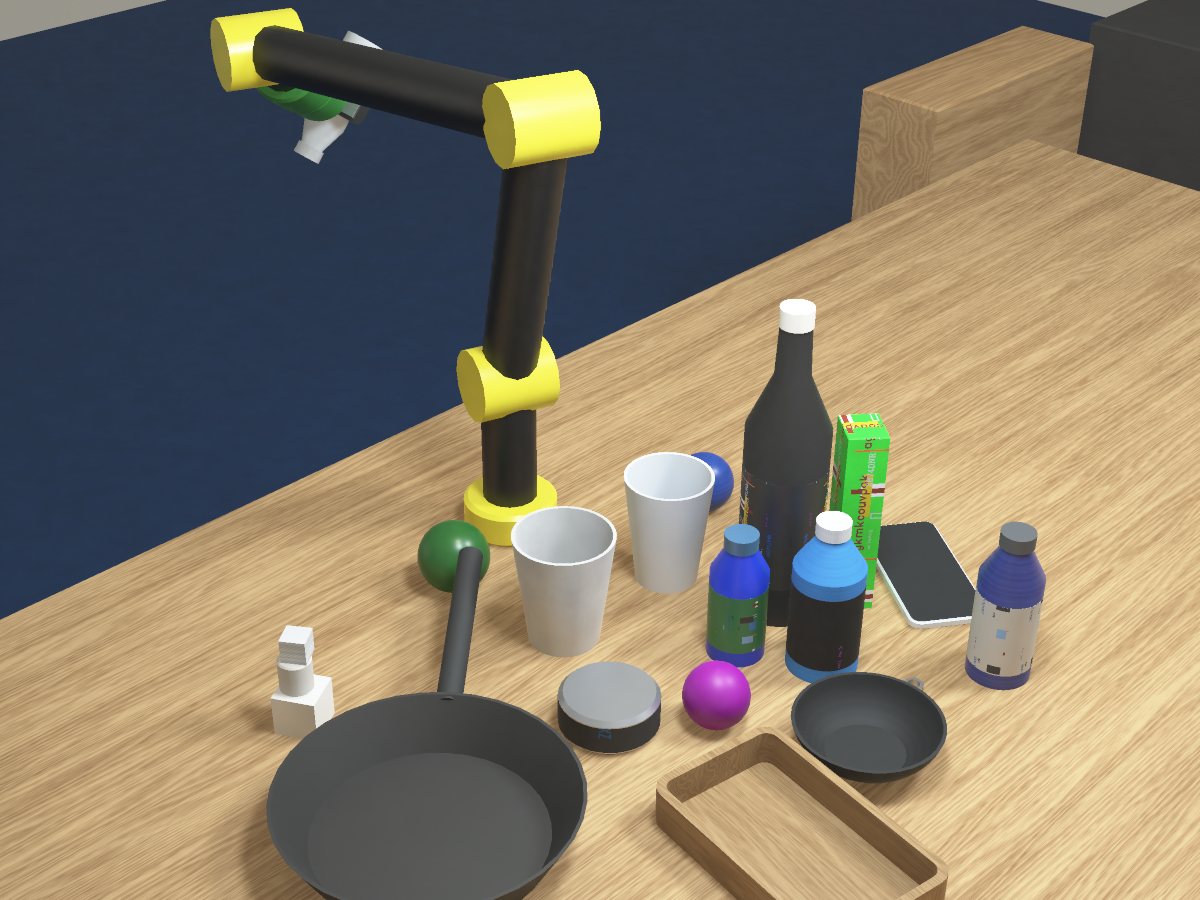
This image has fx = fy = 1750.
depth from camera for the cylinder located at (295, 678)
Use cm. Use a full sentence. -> The distance from the camera to the cylinder located at (295, 678) is 141 cm.
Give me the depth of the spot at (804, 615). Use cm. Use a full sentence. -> The range from the camera to the spot at (804, 615) is 147 cm.
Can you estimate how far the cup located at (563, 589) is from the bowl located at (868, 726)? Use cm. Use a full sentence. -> The bowl located at (868, 726) and the cup located at (563, 589) sit about 28 cm from each other.
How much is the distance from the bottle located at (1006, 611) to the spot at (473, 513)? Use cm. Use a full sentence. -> The bottle located at (1006, 611) and the spot at (473, 513) sit about 51 cm from each other.
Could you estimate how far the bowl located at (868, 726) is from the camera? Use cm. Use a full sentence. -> From where the picture was taken, the bowl located at (868, 726) is about 145 cm away.
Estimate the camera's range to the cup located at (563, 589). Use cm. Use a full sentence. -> Along the camera's viewing axis, the cup located at (563, 589) is 148 cm out.
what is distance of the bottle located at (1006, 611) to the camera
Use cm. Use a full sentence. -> The distance between the camera and the bottle located at (1006, 611) comes out to 145 cm.
